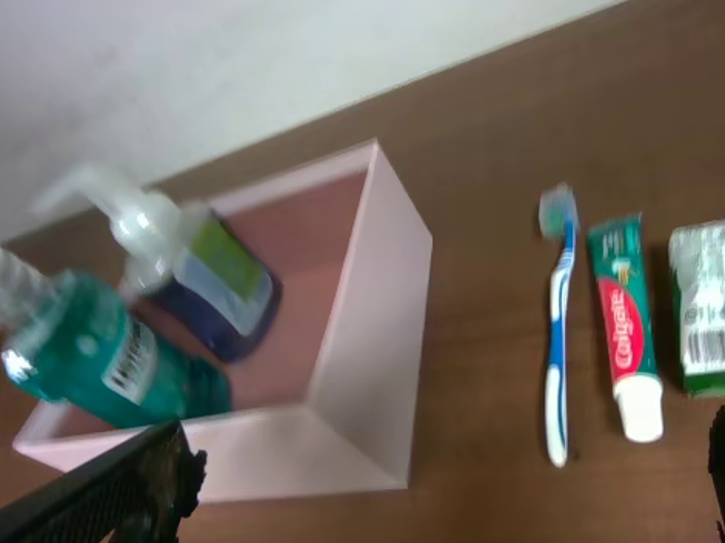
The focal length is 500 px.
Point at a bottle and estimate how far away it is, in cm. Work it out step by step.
Location: (85, 357)
Endpoints: (41, 397), (118, 295)
Span in pixels = √((118 − 41)² + (397 − 295)²) = 128 px
Real span ≈ 6.7 cm
Depth = focal length × real span / span in pixels = 500 × 6.7 / 128 = 26.2 cm
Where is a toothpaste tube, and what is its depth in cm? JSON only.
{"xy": [614, 236], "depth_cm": 30.1}
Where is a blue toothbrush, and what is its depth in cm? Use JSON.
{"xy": [557, 205], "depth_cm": 33.7}
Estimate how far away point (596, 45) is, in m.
0.492
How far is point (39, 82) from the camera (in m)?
0.651
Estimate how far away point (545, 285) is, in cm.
31.3
